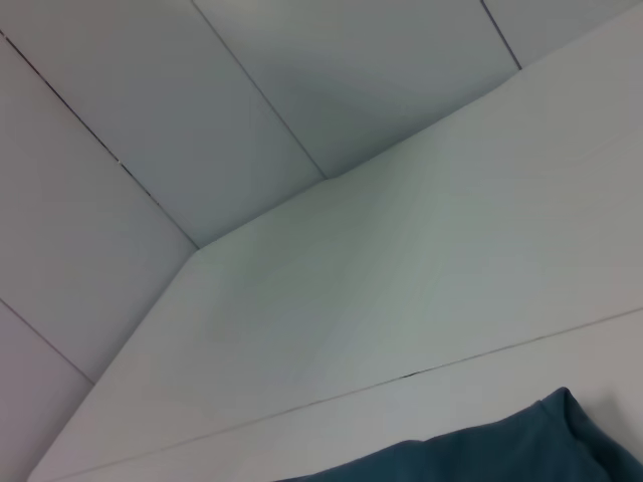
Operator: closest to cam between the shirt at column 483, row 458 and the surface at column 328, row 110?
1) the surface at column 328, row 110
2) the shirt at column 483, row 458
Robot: 2
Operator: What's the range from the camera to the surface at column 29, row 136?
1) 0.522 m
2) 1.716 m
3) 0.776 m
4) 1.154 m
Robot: 4
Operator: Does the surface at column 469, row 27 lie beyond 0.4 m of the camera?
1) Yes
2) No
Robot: 1
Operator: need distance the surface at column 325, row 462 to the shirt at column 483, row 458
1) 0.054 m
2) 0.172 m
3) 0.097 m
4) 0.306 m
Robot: 2
